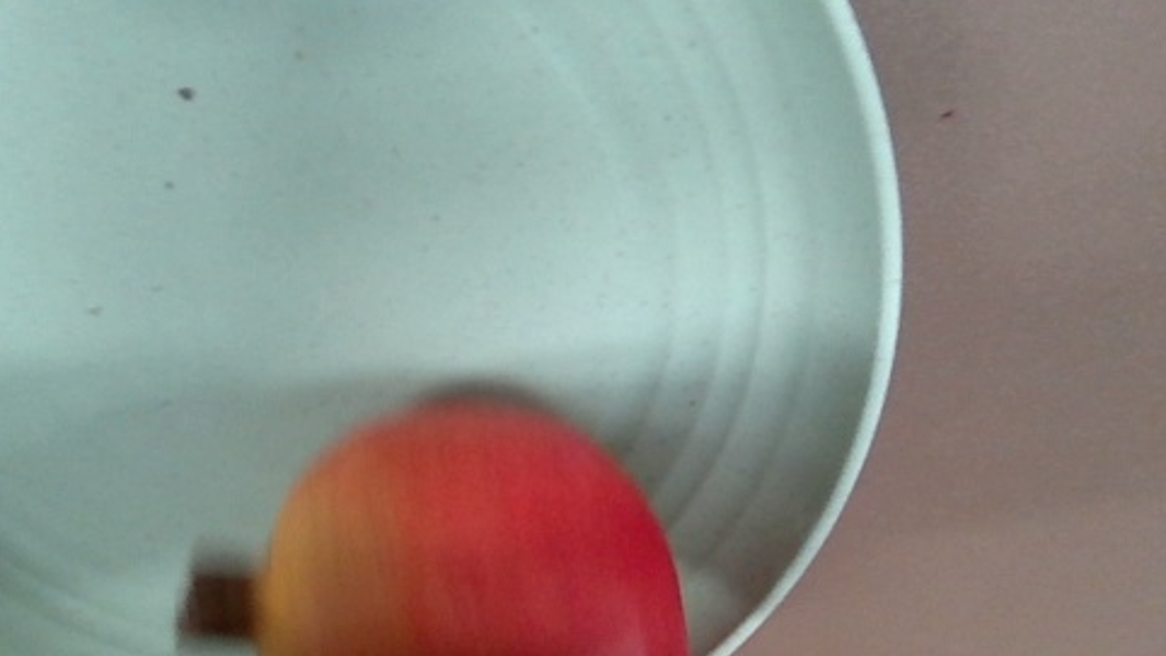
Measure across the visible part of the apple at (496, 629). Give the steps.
Physical span ≈ 6.9 cm
Opposite edges: (257, 654), (680, 610)
Span in pixels = √((680 - 257)² + (654 - 610)²) = 425 px
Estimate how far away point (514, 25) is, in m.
0.154
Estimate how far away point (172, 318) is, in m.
0.183
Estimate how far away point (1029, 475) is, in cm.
19.2
